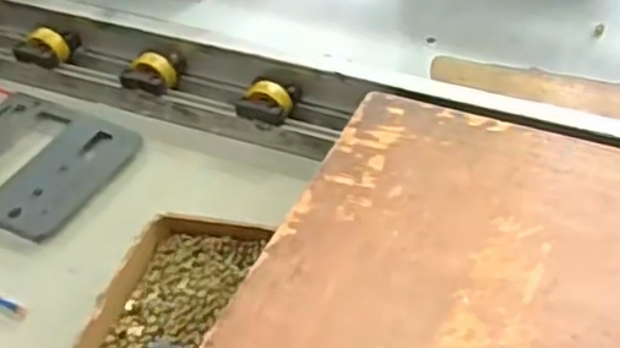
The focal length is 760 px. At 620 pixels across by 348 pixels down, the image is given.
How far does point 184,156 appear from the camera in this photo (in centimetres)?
86.2

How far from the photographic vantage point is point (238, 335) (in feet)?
1.972

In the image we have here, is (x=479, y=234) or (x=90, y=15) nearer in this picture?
(x=479, y=234)

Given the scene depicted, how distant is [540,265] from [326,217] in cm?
18.6

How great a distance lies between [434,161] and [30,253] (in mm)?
397

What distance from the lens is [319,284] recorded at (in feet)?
2.042

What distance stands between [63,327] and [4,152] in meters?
0.243

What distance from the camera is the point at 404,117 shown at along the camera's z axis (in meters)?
0.741

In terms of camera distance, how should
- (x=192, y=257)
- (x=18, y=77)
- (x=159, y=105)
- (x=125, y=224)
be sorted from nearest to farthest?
(x=192, y=257)
(x=125, y=224)
(x=159, y=105)
(x=18, y=77)

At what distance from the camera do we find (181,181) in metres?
0.843

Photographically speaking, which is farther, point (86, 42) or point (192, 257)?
point (86, 42)

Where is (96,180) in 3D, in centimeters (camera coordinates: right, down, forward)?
(-21.5, 0.5, 84.8)

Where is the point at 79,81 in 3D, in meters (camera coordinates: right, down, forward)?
(-0.266, -0.112, 0.960)

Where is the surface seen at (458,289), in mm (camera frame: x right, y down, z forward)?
(118, 91, 597)

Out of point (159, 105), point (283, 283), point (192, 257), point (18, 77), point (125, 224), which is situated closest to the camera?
point (283, 283)

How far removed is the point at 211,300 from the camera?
0.694 metres

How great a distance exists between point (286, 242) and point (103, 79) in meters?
0.414

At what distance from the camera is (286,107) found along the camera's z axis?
829mm

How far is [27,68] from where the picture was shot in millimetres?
971

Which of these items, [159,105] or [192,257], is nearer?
[192,257]

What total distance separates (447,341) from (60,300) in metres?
0.375

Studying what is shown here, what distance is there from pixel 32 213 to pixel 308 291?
0.339 m

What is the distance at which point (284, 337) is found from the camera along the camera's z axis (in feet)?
1.952
